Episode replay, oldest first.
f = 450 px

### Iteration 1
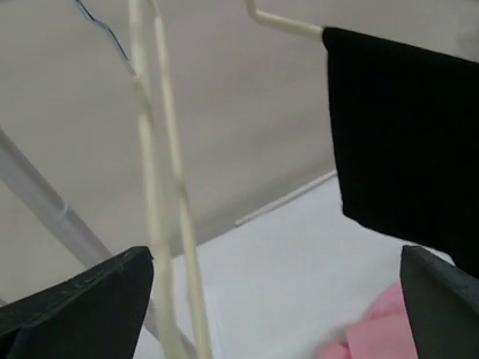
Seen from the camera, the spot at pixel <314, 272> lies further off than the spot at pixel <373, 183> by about 0.326 m.
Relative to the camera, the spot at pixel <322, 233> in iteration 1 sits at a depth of 0.772 m.

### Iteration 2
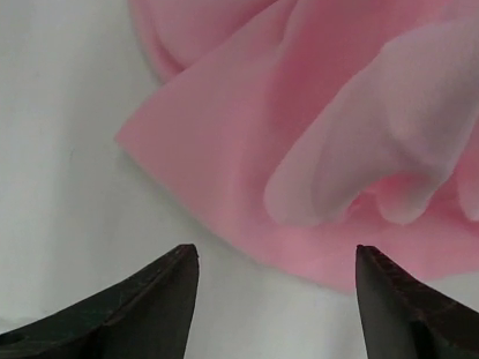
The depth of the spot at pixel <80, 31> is 0.359 m.
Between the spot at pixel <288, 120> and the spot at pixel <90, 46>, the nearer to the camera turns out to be the spot at pixel <288, 120>.

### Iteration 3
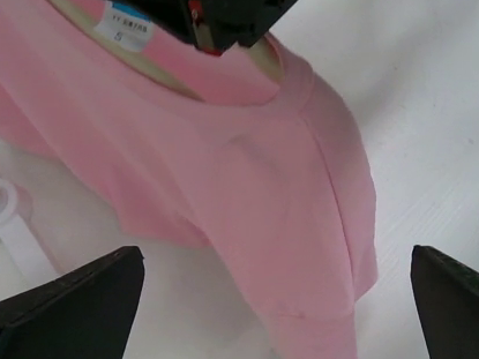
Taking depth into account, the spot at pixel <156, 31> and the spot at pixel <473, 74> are 0.439 m apart.
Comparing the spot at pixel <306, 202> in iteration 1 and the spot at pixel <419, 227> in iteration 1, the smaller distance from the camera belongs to the spot at pixel <419, 227> in iteration 1.
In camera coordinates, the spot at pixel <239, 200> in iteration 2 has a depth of 0.325 m.
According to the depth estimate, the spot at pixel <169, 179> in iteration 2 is 0.340 m from the camera.
